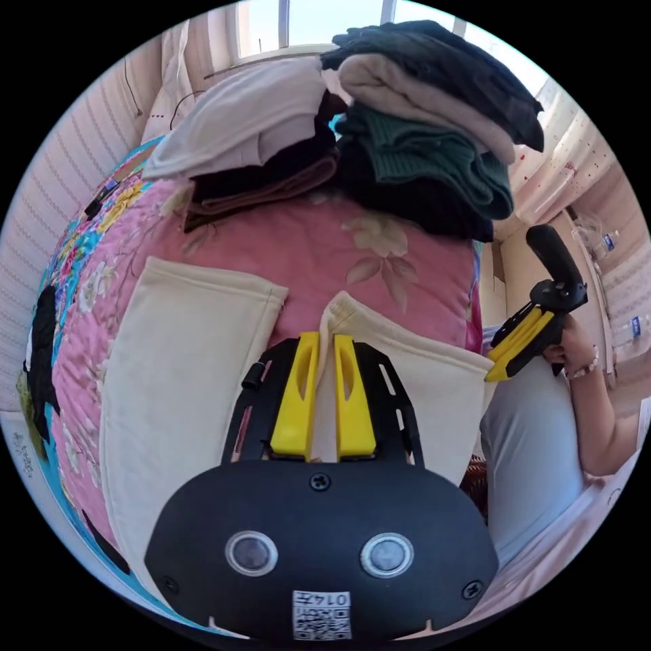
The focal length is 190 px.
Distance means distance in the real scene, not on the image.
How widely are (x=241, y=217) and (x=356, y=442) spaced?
13.14 inches

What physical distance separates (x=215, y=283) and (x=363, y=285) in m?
0.188

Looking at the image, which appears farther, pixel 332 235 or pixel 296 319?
pixel 332 235

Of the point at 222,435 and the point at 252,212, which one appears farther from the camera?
the point at 252,212

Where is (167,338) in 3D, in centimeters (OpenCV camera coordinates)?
(-21.4, 0.9, 19.9)

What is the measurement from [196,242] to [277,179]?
0.160m

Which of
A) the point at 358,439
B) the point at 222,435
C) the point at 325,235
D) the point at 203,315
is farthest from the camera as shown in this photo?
the point at 325,235

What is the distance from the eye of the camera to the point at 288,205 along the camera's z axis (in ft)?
0.862

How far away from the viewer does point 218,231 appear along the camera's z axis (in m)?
0.249

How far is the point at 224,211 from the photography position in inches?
10.23

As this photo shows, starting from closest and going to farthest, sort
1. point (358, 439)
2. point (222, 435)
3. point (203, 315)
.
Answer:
point (358, 439) → point (222, 435) → point (203, 315)

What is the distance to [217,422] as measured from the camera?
17.4 centimetres

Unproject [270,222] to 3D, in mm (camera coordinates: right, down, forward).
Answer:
(-87, -163, 251)

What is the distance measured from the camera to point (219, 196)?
0.229 metres

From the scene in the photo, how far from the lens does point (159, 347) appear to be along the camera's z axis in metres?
0.196

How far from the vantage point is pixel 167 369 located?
18.9 centimetres

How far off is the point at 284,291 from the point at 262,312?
0.035m

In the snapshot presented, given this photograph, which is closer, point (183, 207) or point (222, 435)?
point (222, 435)

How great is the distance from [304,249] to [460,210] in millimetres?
234

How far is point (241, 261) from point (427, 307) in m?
0.256

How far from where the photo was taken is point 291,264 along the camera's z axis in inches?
9.11

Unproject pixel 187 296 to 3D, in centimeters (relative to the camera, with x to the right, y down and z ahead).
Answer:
(-19.1, -4.8, 21.2)

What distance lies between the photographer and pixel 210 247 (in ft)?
0.787
